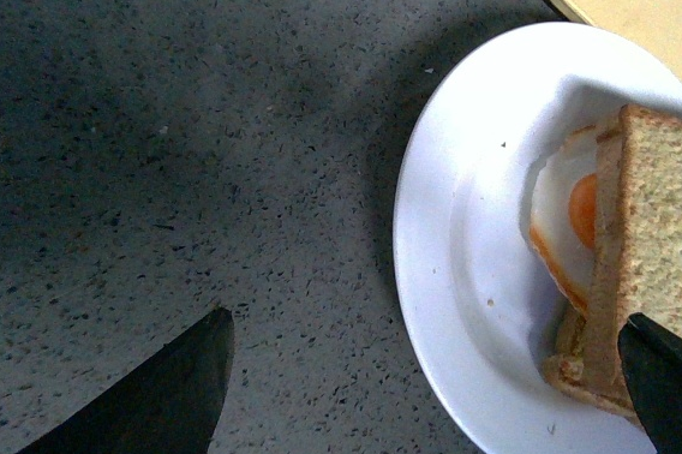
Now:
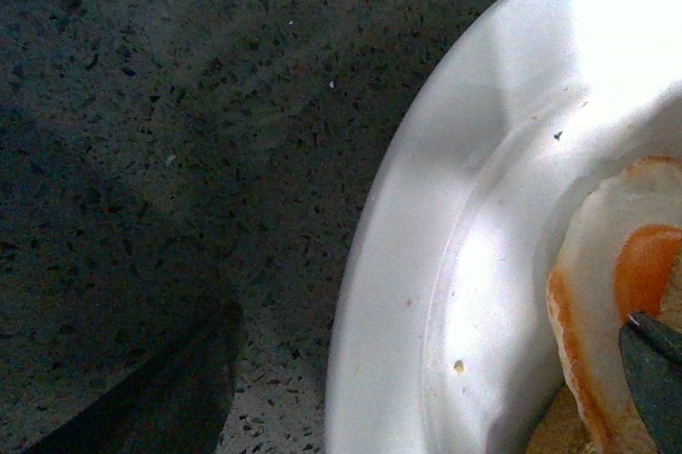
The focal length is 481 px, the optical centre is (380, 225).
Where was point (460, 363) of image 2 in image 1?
[490, 300]
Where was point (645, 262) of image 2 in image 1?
[585, 202]
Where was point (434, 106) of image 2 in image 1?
[413, 172]
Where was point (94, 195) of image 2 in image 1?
[274, 270]
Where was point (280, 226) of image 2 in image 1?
[361, 256]
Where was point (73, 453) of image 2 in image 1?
on the gripper
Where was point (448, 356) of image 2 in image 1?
[480, 298]
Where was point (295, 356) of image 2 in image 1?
[392, 321]
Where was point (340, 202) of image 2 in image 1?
[387, 232]
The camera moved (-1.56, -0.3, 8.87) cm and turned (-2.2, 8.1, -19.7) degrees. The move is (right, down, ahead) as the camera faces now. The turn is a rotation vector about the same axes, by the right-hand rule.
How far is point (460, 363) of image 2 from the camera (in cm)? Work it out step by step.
In image 1: (490, 300)
Lens distortion: small
Without the rotation = (490, 300) rotated by (2.2, -8.1, 19.7) degrees = (393, 301)
Parallax in x = 393 - 460 = -67 px
Pixels from centre = 393 - 380 = 13 px
Depth = (focal length × move right - pixels from centre × move ahead) / parallax = (481 × (-1.56) - 13 × 8.87) / (-67) = (-750.36 - 115.31) / (-67) = -865.67 / (-67) = 12.9 cm
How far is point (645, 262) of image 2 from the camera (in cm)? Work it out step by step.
In image 1: (585, 202)
Lens distortion: small
Without the rotation = (585, 202) rotated by (2.2, -8.1, 19.7) degrees = (509, 241)
Parallax in x = 509 - 645 = -136 px
Pixels from centre = 509 - 380 = 129 px
Depth = (focal length × move right - pixels from centre × move ahead) / parallax = (481 × (-1.56) - 129 × 8.87) / (-136) = (-750.36 - 1144.23) / (-136) = -1894.59 / (-136) = 13.9 cm
